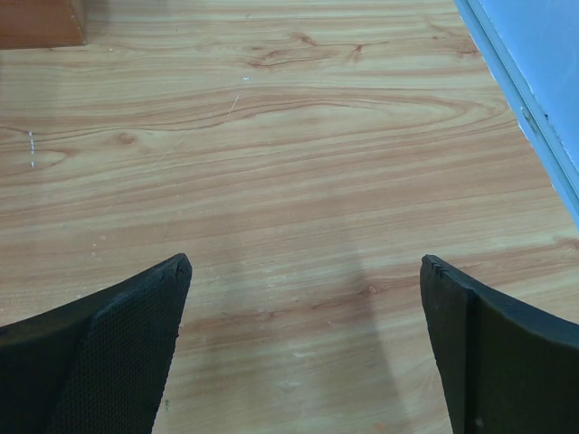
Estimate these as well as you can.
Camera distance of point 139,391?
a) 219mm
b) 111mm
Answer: b
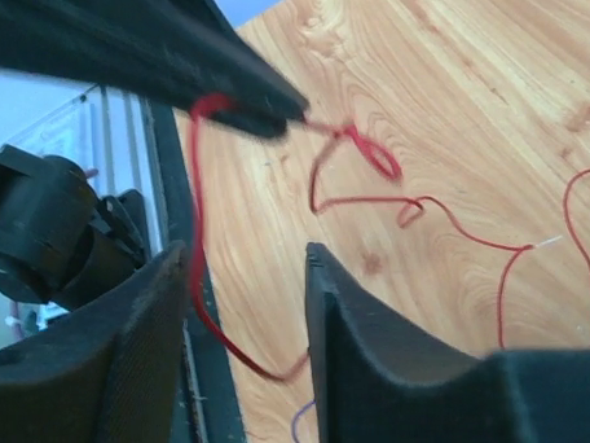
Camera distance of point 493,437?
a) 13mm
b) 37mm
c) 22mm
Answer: b
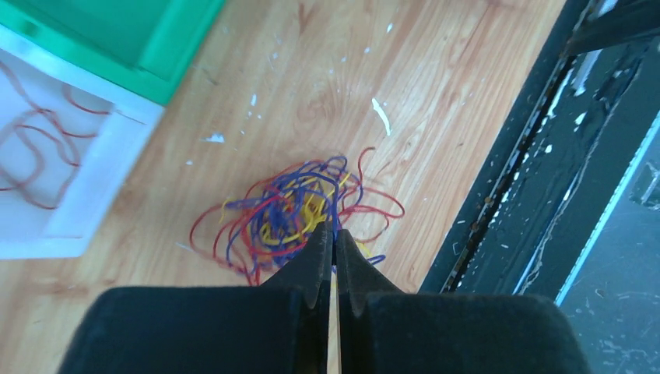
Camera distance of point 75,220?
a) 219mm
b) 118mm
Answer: a
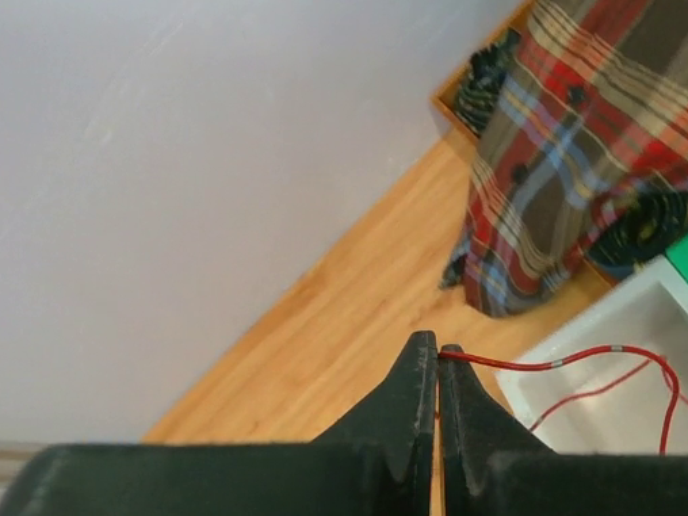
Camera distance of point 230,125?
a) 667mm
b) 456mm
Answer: b
